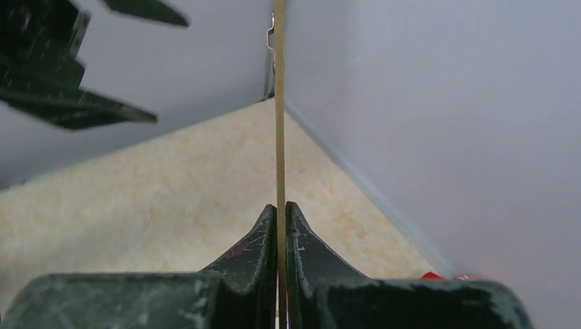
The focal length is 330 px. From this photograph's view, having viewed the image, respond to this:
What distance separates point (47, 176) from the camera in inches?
27.33

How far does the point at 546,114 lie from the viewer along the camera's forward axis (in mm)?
460

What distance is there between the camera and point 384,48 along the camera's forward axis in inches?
24.94

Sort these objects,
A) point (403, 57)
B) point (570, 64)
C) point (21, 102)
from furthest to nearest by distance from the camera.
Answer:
point (403, 57) > point (570, 64) > point (21, 102)

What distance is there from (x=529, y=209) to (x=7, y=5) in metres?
0.68

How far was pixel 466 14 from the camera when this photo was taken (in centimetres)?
49.4

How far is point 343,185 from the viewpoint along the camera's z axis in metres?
0.80

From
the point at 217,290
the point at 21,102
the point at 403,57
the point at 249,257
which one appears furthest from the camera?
the point at 403,57

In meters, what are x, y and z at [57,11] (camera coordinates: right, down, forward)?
(-0.181, -0.119, 0.255)

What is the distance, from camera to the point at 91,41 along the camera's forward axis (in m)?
0.63

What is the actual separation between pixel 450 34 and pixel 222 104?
1.947ft

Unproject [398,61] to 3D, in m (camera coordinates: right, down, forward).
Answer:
(0.204, -0.193, 0.620)

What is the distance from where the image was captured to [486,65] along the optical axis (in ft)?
1.64

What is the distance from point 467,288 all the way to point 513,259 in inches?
26.96

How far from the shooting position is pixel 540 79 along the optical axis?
0.45 metres

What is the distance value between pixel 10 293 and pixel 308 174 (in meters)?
0.60

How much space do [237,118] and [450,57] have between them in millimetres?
541

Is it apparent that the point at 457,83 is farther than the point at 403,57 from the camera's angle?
No

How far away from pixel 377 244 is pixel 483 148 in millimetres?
288

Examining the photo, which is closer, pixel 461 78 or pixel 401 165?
pixel 461 78

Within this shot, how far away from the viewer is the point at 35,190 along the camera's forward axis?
0.67 metres

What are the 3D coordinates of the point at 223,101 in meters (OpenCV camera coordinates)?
(-0.185, -0.176, 0.920)

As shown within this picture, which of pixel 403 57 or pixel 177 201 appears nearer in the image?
pixel 403 57
